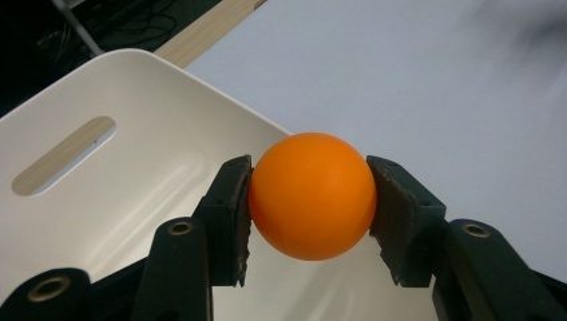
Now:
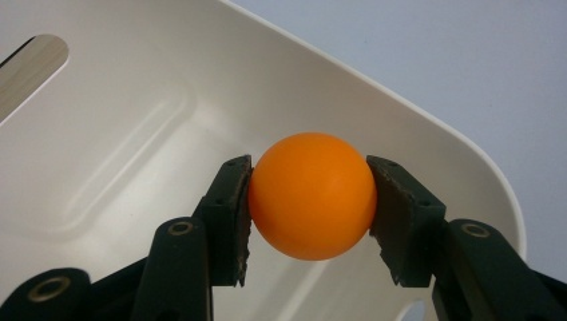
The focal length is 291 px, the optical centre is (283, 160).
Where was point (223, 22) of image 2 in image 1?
[237, 115]
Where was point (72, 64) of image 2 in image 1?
[116, 137]
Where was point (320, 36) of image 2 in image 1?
[318, 113]
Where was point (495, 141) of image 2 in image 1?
[471, 206]
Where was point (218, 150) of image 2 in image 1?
hidden
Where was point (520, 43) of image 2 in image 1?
[488, 123]
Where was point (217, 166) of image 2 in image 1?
hidden
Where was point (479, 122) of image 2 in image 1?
[456, 189]
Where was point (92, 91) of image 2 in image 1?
[127, 157]
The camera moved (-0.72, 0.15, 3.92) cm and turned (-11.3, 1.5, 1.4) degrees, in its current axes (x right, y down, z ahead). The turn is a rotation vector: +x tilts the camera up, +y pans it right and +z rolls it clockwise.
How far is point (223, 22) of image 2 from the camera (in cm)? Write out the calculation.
Match in image 1: (237, 115)
Lens distortion: small
With the camera's turn undone = (237, 115) rotated by (11.3, -1.5, -1.4) degrees = (225, 55)
Parallax in y = 55 − 22 = 33 px
Pixels from centre = 55 − 160 = -105 px
Depth = (focal length × move down − pixels from centre × move ahead) ÷ parallax = (291 × 0.15 − (-105) × 3.92) ÷ 33 = (43.65 − (-411.6)) ÷ 33 = 455.25 ÷ 33 = 13.8 cm
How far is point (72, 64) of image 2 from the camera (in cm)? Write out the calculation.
Match in image 1: (116, 137)
Lens distortion: small
With the camera's turn undone = (116, 137) rotated by (11.3, -1.5, -1.4) degrees = (98, 81)
Parallax in x = 98 − 72 = 26 px
Pixels from centre = 98 − 283 = -185 px
Depth = (focal length × move right − pixels from centre × move ahead) ÷ parallax = (291 × (-0.72) − (-185) × 3.92) ÷ 26 = (-209.52 − (-725.2)) ÷ 26 = 515.68 ÷ 26 = 19.8 cm
